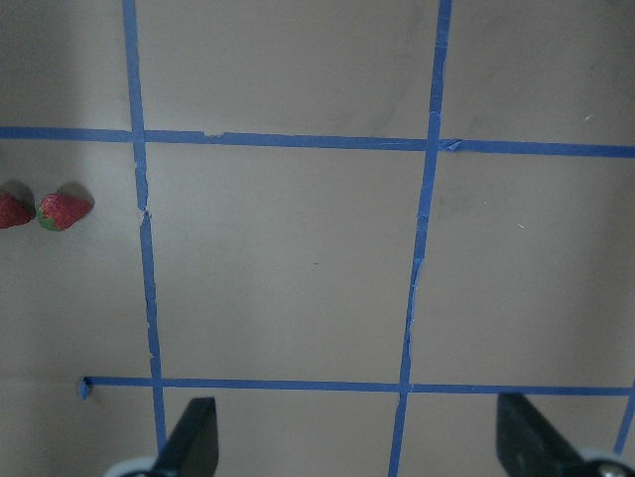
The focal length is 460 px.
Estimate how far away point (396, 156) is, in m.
0.387
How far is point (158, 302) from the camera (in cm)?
42.5
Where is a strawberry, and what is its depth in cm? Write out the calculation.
Pixel: (61, 211)
Edge pixels: (59, 231), (67, 196)
Size in pixels = √((67 - 59)² + (231 - 196)²) = 36 px
Actual size ≈ 2.9 cm
Distance = focal length × actual size / size in pixels = 460 × 2.9 / 36 = 37.1 cm
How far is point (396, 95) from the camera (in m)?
0.372
